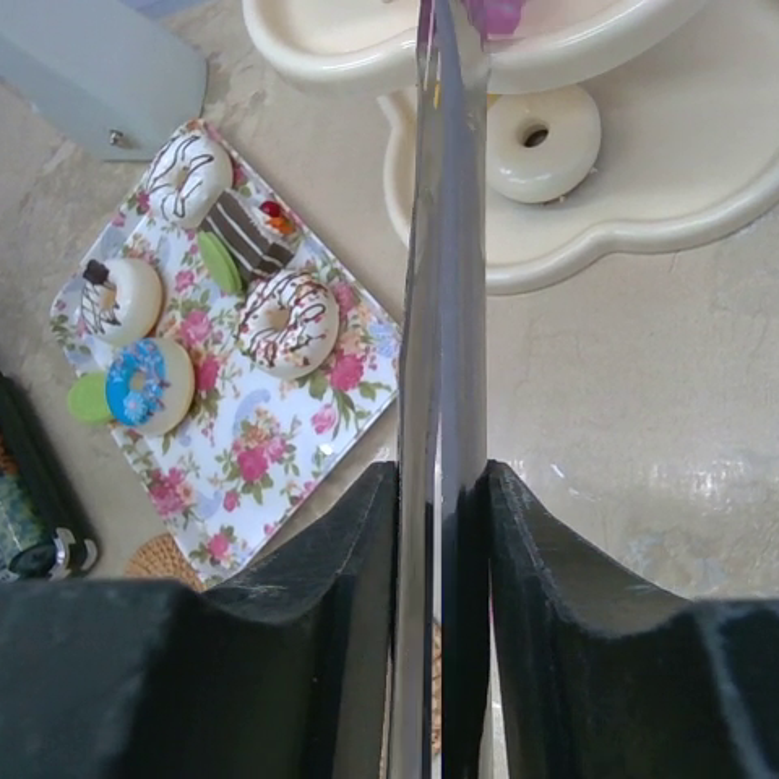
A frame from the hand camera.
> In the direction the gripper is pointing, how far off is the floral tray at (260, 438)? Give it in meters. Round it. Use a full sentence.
Along where the gripper points, the separation between its tips and the floral tray at (260, 438) is 0.17 meters.
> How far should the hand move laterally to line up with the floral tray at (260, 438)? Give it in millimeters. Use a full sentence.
The horizontal offset in the image from the tool tip to the floral tray at (260, 438) is 124 millimeters left.
